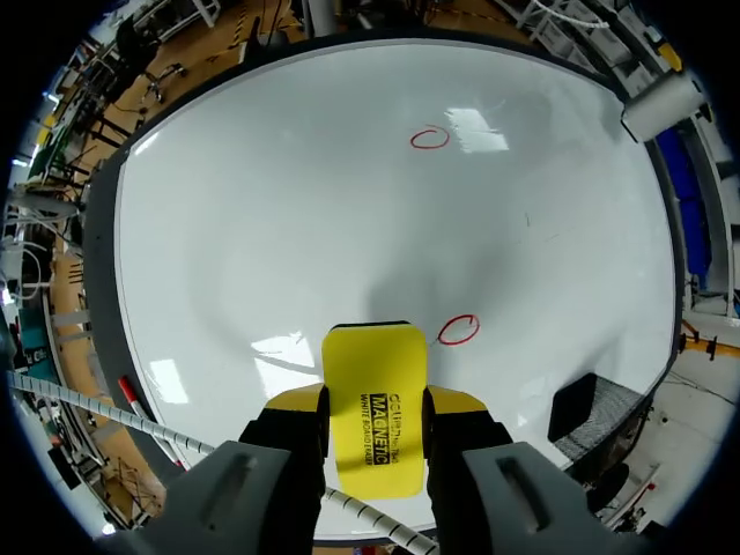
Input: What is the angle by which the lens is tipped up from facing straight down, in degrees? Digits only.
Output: 0
